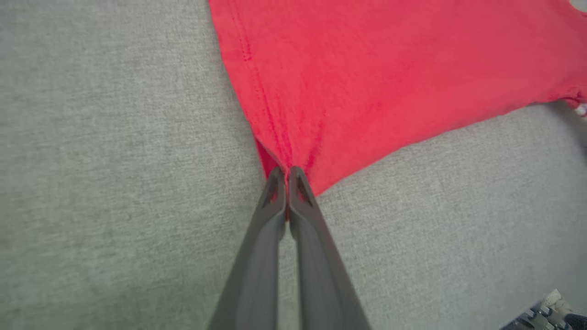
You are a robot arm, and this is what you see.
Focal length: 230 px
Q: For this image, is the surface at <506, 233> less than 9.8 centimetres away from the camera? Answer yes or no.
A: no
Q: Looking at this photo, would you say the surface at <245, 124> is nearer to the camera than the surface at <367, 29>? Answer yes or no.
A: yes
Q: Camera-to-surface at <110, 11> range in cm? Round it. Don't use digits.
A: twelve centimetres
Q: Is the surface at <454, 295> or is the surface at <530, 125> the farther one from the camera?
A: the surface at <530, 125>
Q: Estimate the distance that separates the surface at <192, 214> and the surface at <506, 233>. I need it in cm. Round it. Don't use digits.
A: twenty centimetres
Q: How far away from the viewer does the surface at <192, 214> sit in cm? Round it. Don't use digits.
A: eleven centimetres
Q: Give me the direct distance from the surface at <530, 125> to the surface at <454, 295>. I need it in cm. Round it. Don't use digits.
A: fifteen centimetres
